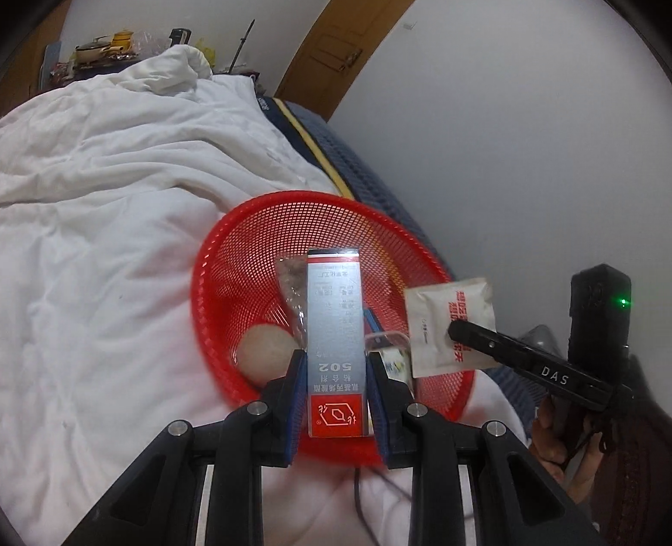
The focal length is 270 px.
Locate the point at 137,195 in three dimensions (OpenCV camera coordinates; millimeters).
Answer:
(-252, -104, 257)

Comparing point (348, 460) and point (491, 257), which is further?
point (491, 257)

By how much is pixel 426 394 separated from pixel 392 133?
58.83 inches

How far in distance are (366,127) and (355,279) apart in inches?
66.49

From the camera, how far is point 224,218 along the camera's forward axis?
248mm

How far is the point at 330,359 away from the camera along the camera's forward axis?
11.2cm

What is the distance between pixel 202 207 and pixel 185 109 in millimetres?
319

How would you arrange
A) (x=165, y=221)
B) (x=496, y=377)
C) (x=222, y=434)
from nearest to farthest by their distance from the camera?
(x=222, y=434), (x=165, y=221), (x=496, y=377)

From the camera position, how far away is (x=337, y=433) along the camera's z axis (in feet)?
0.326

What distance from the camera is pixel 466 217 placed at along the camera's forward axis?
117.9cm

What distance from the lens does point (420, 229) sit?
1.037m

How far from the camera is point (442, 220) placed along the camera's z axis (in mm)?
1276

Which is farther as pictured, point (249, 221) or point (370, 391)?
point (249, 221)

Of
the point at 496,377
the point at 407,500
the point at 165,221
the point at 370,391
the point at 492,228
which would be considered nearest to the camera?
the point at 370,391

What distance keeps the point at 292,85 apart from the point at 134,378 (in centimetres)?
257.4

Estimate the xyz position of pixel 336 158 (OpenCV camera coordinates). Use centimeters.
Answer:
(0.2, -46.8, 100.7)

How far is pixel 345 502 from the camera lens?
176 millimetres

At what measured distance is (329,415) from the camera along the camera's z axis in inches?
4.04

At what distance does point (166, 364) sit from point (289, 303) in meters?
0.167

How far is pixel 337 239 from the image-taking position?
0.395 meters

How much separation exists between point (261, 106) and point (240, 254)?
109.2 cm

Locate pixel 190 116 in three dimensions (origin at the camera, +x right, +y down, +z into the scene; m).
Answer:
(-0.303, -0.334, 0.421)
